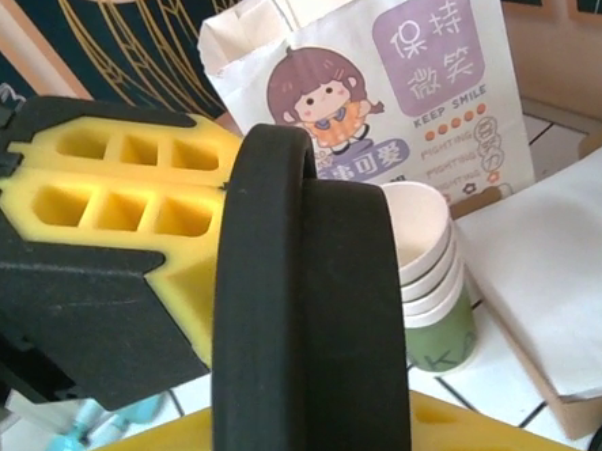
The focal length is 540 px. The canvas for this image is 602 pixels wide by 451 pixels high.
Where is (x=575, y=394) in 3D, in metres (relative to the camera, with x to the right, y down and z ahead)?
(0.174, 0.107, 0.333)

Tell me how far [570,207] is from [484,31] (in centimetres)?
17.2

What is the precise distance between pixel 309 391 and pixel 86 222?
61 mm

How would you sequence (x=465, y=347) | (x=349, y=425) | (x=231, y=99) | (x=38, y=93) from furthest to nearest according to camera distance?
(x=38, y=93) > (x=465, y=347) > (x=231, y=99) > (x=349, y=425)

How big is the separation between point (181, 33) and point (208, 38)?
0.210 m

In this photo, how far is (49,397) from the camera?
135 mm

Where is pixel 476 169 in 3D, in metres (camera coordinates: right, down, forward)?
(0.153, -0.049, 0.463)

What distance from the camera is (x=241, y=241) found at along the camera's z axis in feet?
0.212

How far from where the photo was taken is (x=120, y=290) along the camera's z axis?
0.321 feet

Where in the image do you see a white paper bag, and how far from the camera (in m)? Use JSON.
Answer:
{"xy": [390, 40], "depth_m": 0.373}

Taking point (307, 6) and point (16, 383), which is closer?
point (16, 383)

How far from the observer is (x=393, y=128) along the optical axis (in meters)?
0.418

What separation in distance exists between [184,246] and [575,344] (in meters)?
0.347

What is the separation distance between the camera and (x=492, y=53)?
1.304 feet

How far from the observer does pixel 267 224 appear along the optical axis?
0.217 ft

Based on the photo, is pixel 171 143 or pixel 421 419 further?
pixel 171 143

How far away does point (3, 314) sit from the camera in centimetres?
11.1

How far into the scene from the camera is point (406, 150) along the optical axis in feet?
1.420
